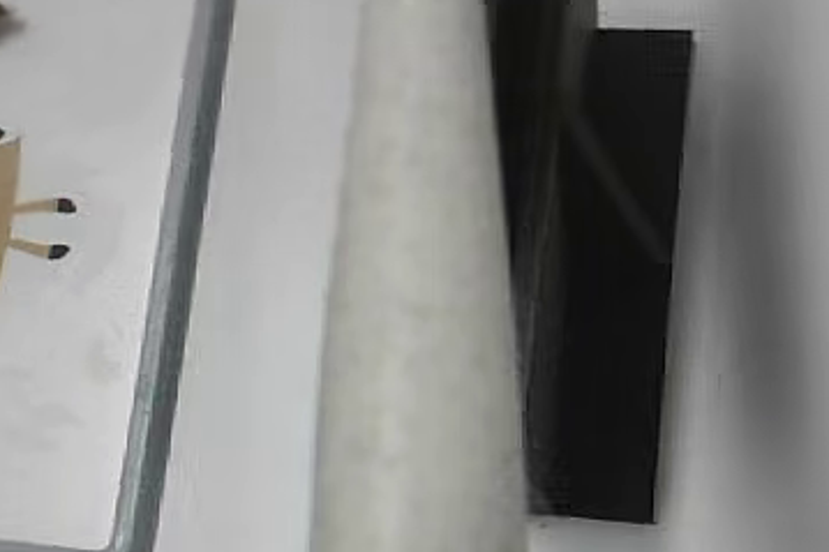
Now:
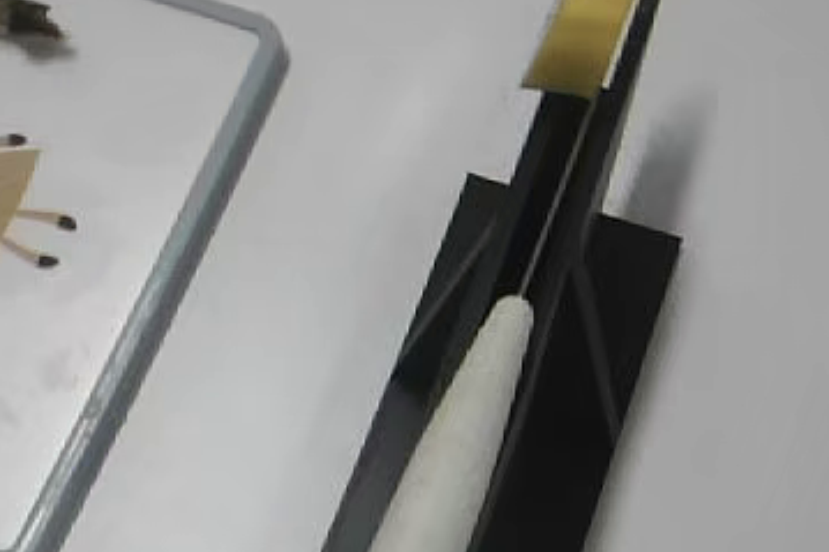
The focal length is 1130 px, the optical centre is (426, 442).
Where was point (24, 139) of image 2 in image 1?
[1, 132]
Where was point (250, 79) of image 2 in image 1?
out of view
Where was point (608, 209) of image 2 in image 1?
[605, 20]
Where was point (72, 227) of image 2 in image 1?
[72, 208]
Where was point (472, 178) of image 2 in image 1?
hidden
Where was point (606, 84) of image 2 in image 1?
out of view
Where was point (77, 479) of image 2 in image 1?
[149, 461]
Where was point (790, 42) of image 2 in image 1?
out of view
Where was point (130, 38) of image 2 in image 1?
out of view
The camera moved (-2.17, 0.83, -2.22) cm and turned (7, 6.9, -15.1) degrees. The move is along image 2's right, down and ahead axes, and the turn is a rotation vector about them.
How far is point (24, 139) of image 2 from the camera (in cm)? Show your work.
In image 1: (1, 132)
Lens distortion: small
Without the rotation = (1, 132) rotated by (-7, -6.9, 15.1) degrees = (-63, 145)
Parallax in x = -63 − 24 = -87 px
Pixels from centre = -63 − 426 = -489 px
Depth = (focal length × move right − pixels from centre × move ahead) / parallax = (1130 × (-2.17) − (-489) × (-2.22)) / (-87) = (-2452.1 − 1085.58) / (-87) = -3537.68 / (-87) = 40.7 cm
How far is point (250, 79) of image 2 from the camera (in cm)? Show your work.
In image 1: out of view, so can't triangulate
Depth ≈ 41.3 cm
